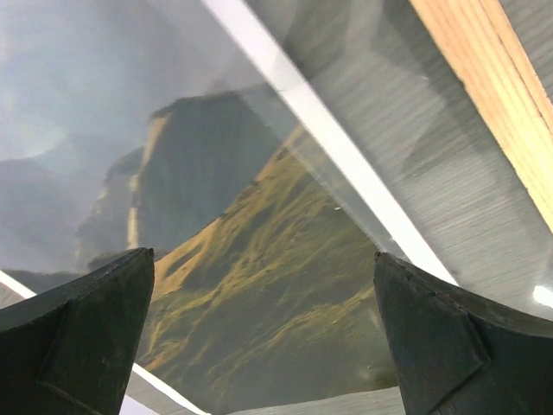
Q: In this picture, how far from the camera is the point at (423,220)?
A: 0.18 meters
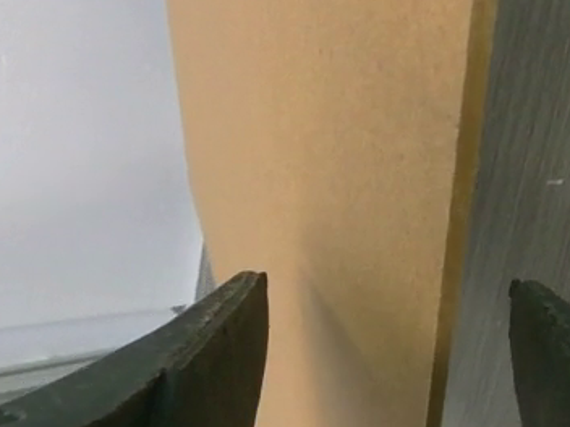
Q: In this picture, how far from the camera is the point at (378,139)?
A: 0.11 meters
